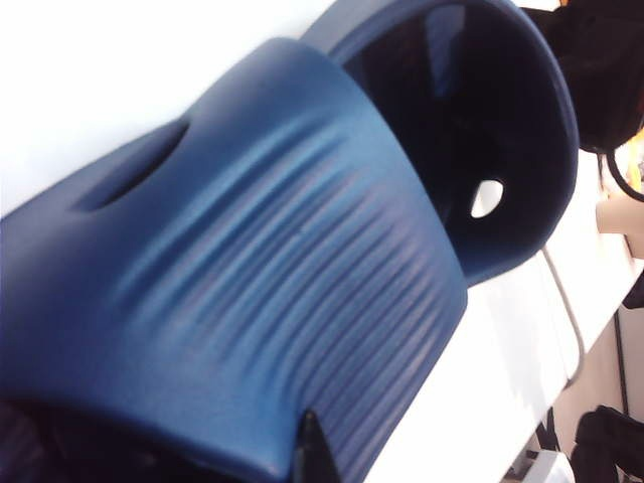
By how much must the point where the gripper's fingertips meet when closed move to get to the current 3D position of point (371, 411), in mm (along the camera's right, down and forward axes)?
(19, 3, 18)

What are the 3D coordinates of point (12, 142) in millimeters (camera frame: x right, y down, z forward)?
(-86, -27, 124)

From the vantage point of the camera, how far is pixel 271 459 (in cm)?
8.1

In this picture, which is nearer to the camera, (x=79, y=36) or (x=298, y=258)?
(x=298, y=258)

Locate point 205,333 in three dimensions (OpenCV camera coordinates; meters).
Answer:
(-0.023, 0.017, 0.084)

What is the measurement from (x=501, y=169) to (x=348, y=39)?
4.48 inches

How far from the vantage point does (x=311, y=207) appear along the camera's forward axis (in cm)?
10.0

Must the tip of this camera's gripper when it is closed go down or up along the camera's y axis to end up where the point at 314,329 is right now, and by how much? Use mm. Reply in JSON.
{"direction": "up", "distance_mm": 19}

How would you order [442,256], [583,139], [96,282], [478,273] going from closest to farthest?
[96,282]
[442,256]
[478,273]
[583,139]

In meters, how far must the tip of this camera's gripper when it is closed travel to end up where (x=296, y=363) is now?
0.013

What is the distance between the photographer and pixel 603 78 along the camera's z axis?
22.3 cm

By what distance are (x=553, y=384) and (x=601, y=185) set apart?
0.415 metres

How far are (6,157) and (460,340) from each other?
0.289 metres

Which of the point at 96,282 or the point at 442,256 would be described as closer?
the point at 96,282

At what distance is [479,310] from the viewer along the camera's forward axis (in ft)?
1.176

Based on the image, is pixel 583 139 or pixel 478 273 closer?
pixel 478 273

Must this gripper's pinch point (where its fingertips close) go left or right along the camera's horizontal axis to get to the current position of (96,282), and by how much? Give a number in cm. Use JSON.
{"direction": "left", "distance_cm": 3.1}

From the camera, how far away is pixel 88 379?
0.075 metres

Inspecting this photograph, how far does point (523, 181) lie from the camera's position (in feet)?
0.644

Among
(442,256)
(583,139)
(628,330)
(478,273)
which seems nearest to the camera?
(442,256)

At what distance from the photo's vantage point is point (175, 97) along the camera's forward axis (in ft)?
0.538

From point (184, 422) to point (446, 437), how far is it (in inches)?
10.21

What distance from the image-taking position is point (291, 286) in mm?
97

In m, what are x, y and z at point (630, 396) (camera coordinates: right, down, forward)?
(2.360, 1.214, 3.604)

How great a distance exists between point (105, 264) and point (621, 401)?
4.428 meters

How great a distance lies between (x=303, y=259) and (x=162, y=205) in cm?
3.0

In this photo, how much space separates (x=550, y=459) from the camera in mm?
514
